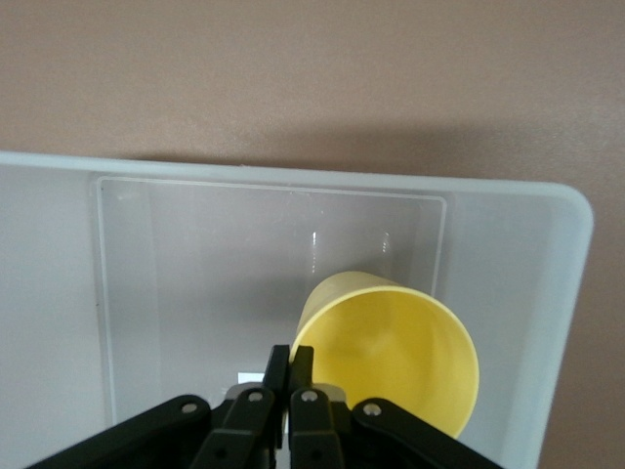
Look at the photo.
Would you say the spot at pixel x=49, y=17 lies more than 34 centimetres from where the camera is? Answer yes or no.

no

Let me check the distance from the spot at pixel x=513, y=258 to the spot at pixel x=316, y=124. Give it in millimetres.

144 millimetres

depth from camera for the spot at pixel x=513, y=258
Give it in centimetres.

23.1 centimetres

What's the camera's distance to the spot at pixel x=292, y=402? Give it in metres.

0.115 metres

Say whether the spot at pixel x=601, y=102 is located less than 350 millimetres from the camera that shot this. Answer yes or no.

yes

